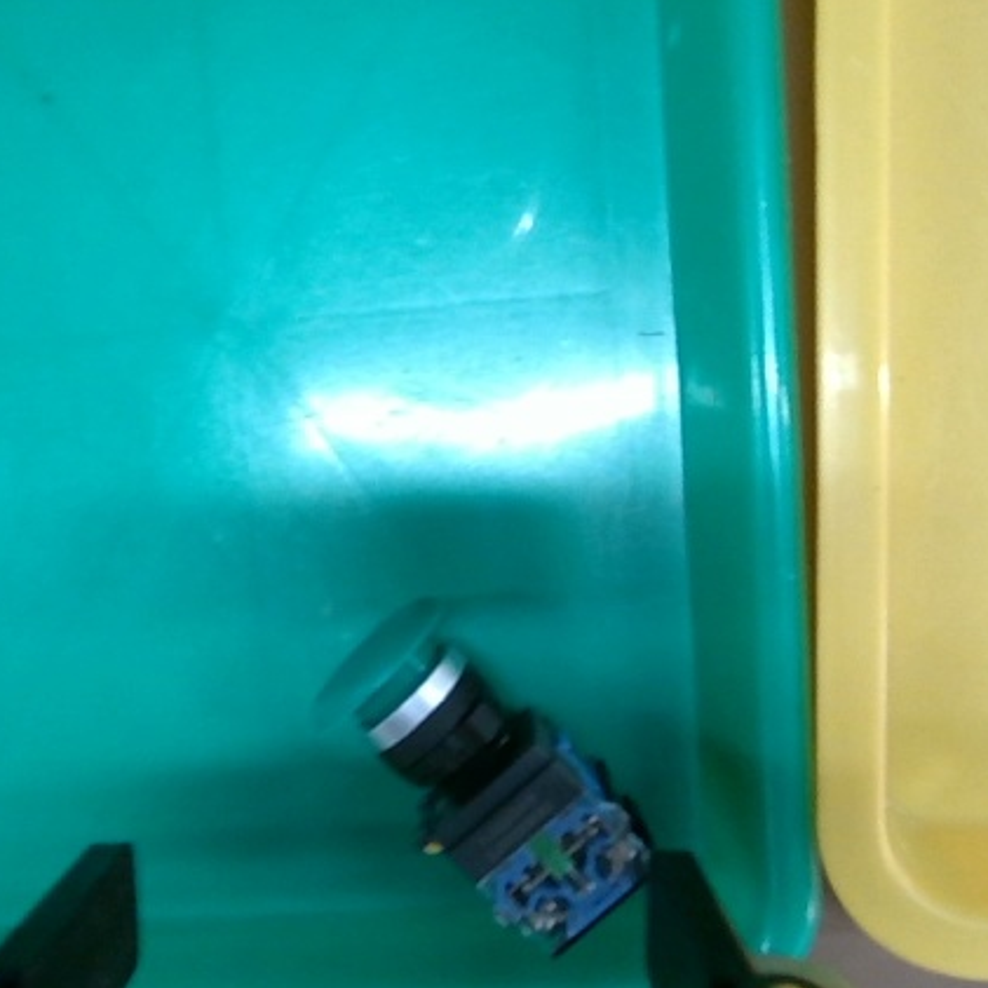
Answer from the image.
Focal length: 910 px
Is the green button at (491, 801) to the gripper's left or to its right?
From the hand's current position, the green button at (491, 801) is to the right.
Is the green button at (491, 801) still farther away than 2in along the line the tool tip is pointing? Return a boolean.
False
